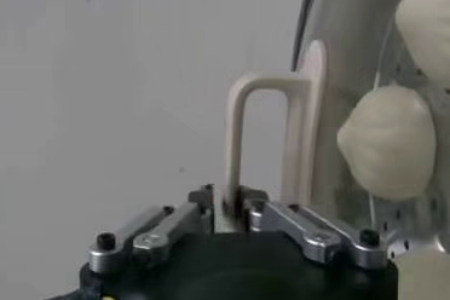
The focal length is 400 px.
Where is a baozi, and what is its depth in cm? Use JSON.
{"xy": [387, 142], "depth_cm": 24.8}
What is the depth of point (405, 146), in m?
0.242
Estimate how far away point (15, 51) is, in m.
0.530
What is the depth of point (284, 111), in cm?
55.4
